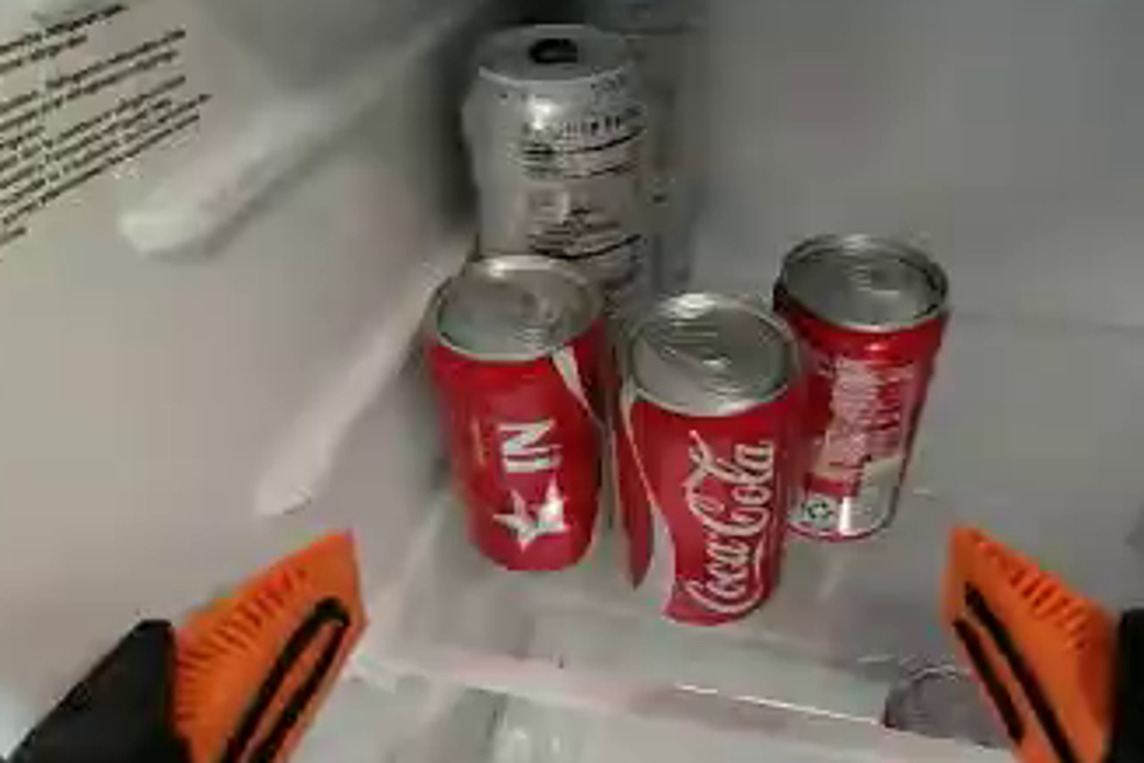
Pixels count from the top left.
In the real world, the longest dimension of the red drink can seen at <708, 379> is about 0.110 m.
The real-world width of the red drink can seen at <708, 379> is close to 0.051 m.
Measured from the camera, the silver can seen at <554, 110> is 0.273 m away.
